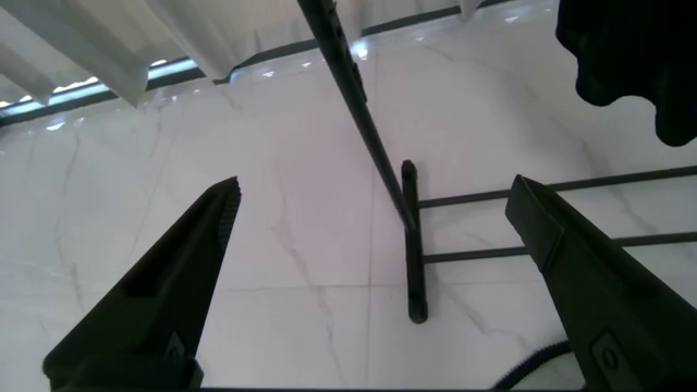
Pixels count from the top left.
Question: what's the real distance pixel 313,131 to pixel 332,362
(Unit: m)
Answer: 0.682m.

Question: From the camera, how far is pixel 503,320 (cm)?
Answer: 71.6cm.

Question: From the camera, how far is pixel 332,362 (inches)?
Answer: 30.7in.

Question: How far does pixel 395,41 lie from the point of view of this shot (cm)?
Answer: 122.0cm.

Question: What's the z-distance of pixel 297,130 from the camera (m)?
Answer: 1.165m.

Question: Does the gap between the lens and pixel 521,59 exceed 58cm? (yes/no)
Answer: Yes.

